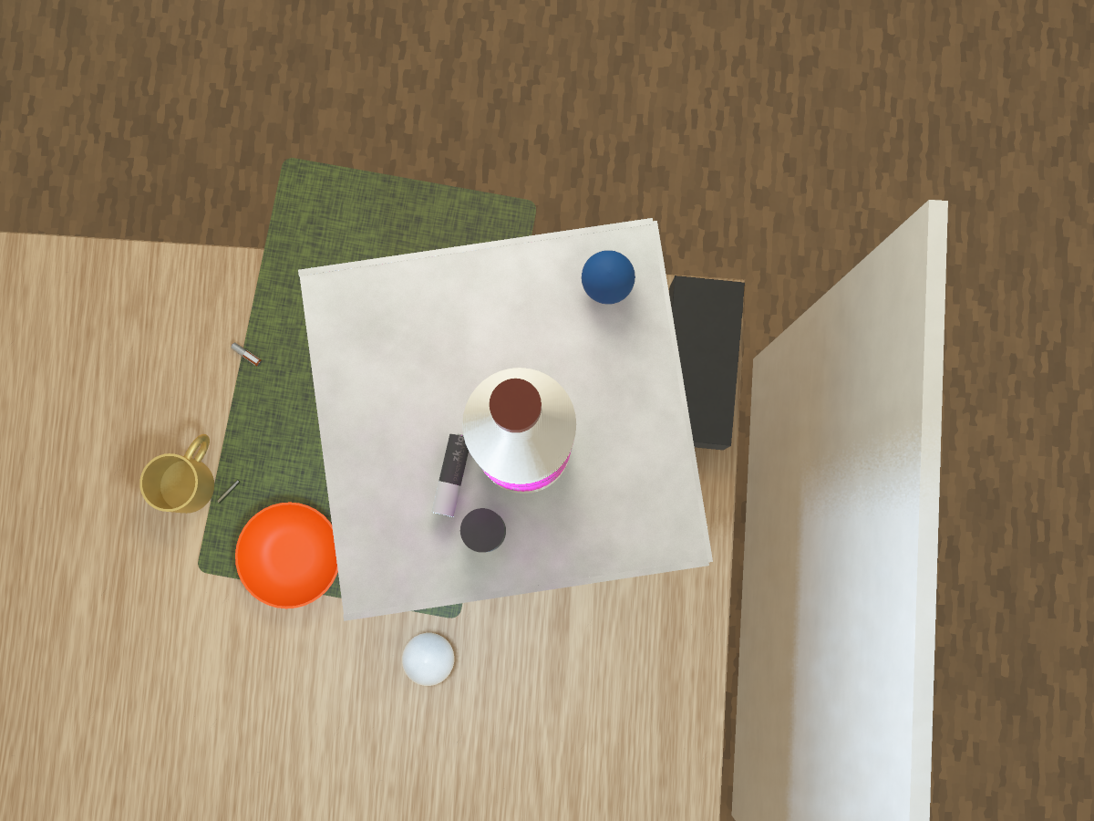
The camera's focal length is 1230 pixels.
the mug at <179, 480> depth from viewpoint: 1.62 m
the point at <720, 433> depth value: 1.56 m
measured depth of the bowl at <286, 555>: 1.61 m
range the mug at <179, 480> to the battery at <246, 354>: 0.19 m
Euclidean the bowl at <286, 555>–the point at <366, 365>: 0.67 m
